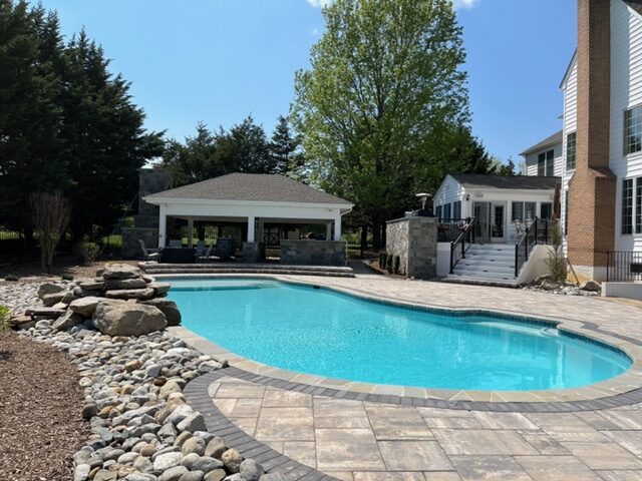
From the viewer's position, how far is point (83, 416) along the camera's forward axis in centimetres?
370

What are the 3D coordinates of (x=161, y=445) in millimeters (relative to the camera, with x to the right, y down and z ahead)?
(-1147, 1470, 3160)

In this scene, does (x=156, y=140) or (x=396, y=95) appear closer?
(x=396, y=95)

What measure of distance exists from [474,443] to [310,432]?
1.24 meters

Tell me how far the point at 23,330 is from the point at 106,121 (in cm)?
2273

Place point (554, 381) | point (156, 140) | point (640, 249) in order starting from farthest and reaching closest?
point (156, 140)
point (640, 249)
point (554, 381)

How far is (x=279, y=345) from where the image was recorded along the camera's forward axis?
7.61 m

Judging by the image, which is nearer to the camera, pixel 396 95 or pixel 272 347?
pixel 272 347

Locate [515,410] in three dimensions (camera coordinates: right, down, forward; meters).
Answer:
(1.78, 1.56, 4.04)

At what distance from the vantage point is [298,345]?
7.65m

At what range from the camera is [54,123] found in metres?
20.5

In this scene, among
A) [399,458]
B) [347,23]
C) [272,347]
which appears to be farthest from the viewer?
[347,23]

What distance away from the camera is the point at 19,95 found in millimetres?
18188

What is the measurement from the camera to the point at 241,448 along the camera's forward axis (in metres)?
3.11

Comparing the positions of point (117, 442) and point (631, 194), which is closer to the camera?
point (117, 442)

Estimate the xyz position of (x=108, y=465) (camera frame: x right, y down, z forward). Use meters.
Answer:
(-1.40, 1.49, 2.91)

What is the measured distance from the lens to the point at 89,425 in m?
3.56

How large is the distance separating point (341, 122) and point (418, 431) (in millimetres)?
24457

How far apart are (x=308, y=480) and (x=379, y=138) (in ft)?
78.1

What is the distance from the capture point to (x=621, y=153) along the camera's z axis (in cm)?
1417

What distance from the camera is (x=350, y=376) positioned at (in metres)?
5.99

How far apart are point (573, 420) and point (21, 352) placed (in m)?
6.09

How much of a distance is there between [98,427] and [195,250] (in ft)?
51.8
